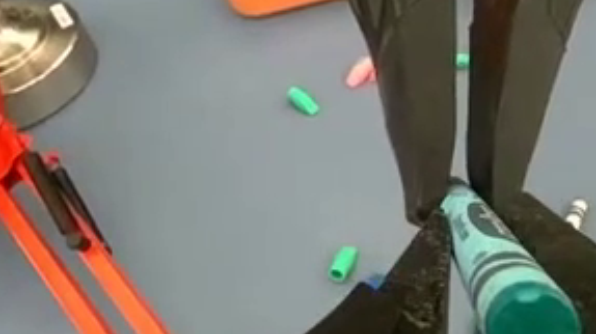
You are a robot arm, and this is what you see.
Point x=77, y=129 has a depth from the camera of fifty-one centimetres.
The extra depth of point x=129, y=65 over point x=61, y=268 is seventeen centimetres.
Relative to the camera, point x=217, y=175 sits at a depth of forty-six centimetres.
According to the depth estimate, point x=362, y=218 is forty-one centimetres from the camera.
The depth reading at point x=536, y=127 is twelve centimetres.
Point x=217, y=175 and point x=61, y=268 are twelve centimetres apart.
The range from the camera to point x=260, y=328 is thirty-eight centimetres.
